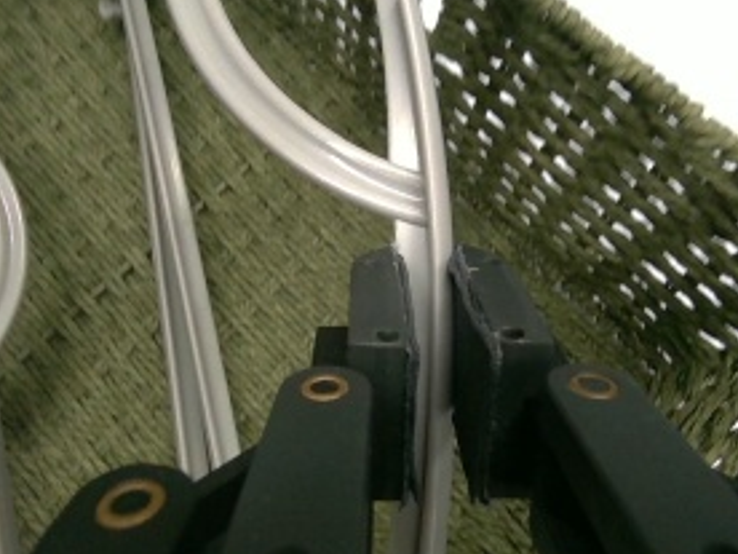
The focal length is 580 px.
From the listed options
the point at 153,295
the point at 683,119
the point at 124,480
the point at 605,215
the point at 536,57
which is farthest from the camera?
the point at 153,295

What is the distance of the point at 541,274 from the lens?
246mm

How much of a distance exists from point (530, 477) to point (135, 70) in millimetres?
241

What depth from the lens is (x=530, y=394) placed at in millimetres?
77

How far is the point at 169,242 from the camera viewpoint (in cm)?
23.1

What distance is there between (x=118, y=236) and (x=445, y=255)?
17.9 centimetres

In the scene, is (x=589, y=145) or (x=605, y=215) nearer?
(x=589, y=145)

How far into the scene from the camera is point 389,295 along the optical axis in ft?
0.288

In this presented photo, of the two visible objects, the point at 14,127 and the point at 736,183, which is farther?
the point at 14,127

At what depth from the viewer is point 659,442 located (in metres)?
0.062

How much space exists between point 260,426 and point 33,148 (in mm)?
152

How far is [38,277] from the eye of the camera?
22.6 cm

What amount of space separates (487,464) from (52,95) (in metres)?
0.250

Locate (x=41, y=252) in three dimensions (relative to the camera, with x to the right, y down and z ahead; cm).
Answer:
(-13.1, -1.0, 22.9)

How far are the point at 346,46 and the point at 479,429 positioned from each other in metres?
0.194

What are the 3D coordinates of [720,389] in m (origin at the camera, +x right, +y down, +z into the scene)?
(0.114, 0.036, 0.188)

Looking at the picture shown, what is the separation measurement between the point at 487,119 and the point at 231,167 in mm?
110

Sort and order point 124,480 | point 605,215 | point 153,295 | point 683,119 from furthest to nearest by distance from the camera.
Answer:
point 153,295 → point 605,215 → point 683,119 → point 124,480

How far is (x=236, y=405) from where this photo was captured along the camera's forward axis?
0.719ft

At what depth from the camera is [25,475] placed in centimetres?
20.6

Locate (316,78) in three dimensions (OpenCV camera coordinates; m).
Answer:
(-0.024, -0.090, 0.259)

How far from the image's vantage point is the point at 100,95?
0.818ft
